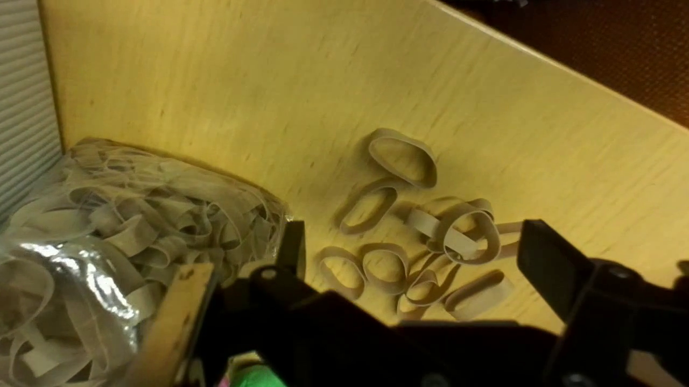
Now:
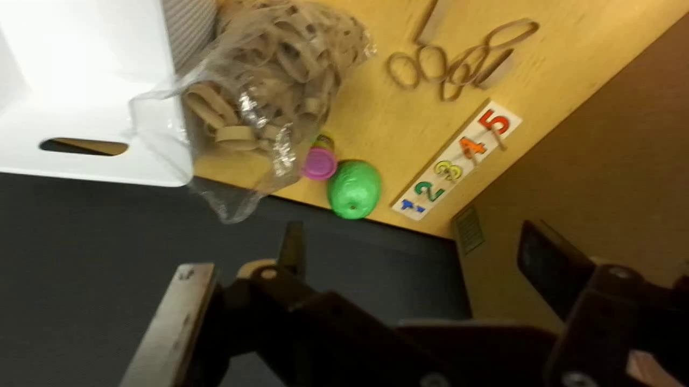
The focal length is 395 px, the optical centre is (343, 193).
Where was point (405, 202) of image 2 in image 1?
out of view
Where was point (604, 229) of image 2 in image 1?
out of view
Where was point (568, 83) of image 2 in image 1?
hidden
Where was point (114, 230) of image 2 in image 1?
out of view
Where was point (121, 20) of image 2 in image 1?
out of view
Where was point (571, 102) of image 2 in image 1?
hidden
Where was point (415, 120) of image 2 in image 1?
hidden
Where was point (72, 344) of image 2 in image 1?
out of view
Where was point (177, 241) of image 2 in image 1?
out of view
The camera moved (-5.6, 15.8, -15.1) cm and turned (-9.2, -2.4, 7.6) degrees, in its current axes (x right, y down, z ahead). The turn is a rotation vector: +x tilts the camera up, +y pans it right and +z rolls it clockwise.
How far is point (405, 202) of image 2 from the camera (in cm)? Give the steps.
In image 1: out of view, so can't triangulate
Depth: about 59.8 cm
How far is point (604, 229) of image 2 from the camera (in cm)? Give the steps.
In image 1: out of view, so can't triangulate
Depth: about 38.8 cm
